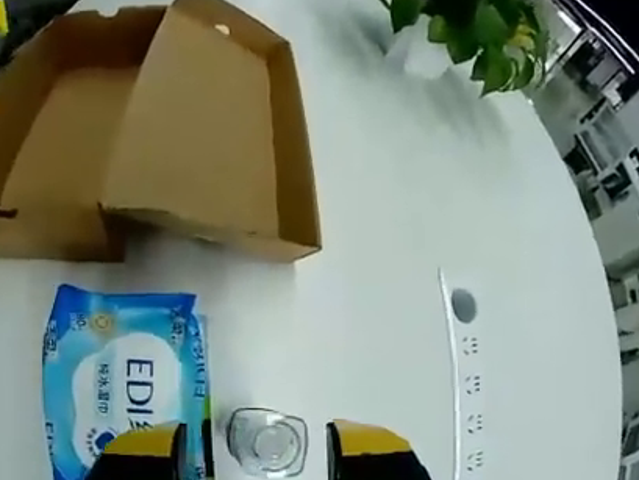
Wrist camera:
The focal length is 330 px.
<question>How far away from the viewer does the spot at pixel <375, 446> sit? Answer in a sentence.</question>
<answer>In this image, the depth of the spot at pixel <375, 446> is roughly 8.5cm.</answer>
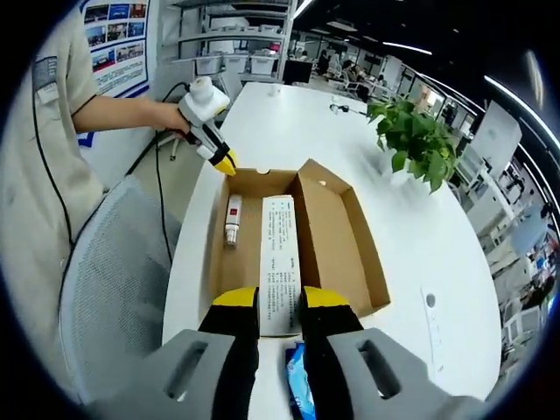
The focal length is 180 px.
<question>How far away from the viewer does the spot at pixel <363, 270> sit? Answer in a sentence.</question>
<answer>In this image, the depth of the spot at pixel <363, 270> is roughly 33.9cm.</answer>
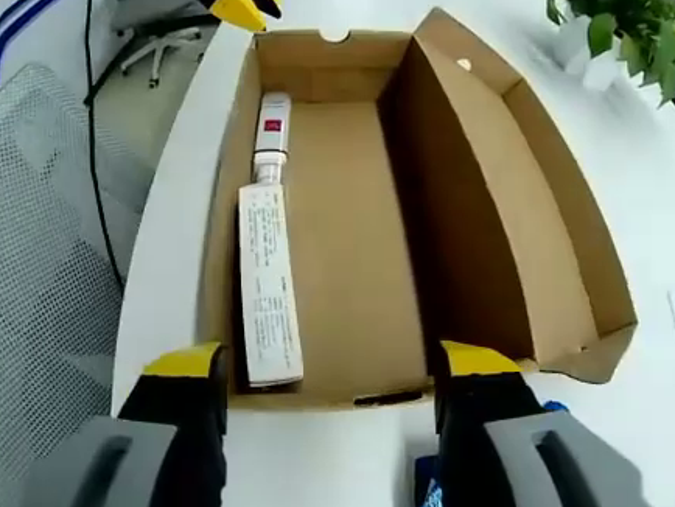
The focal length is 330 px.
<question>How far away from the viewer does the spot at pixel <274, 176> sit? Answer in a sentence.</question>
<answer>In this image, the depth of the spot at pixel <274, 176> is roughly 24.7cm.</answer>
